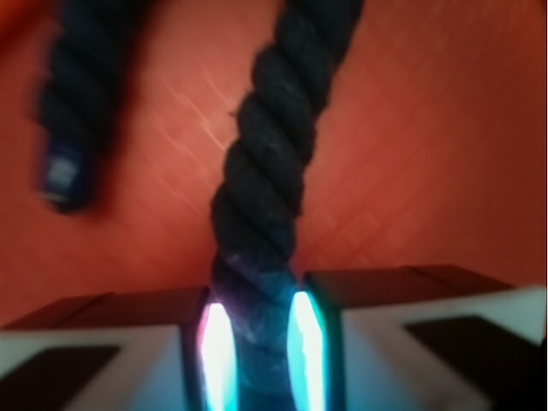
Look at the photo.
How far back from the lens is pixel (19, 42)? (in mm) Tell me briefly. Close to 67 mm.
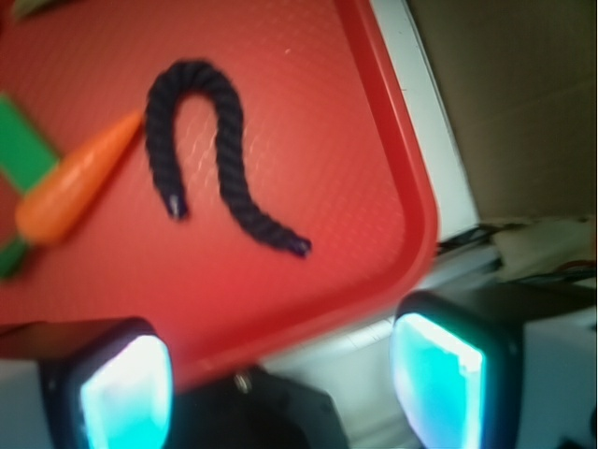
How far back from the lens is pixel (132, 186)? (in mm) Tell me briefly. Close to 194 mm.
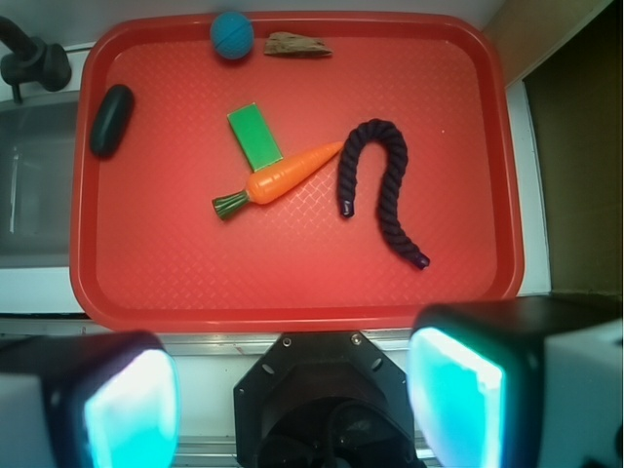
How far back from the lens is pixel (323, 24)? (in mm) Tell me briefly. Close to 310 mm.
